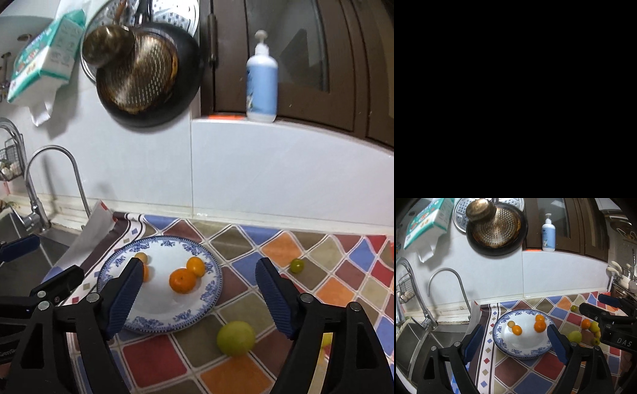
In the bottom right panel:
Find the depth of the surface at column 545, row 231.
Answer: 11.6 in
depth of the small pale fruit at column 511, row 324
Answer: 12.3 in
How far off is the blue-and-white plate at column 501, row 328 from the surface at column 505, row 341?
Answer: 2.1 in
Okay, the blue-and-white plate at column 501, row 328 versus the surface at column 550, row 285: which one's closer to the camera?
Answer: the blue-and-white plate at column 501, row 328
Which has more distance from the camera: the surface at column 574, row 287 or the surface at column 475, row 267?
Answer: the surface at column 574, row 287
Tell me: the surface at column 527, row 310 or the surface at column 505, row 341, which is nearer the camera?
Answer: the surface at column 505, row 341
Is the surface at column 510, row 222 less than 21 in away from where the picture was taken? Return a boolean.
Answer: true
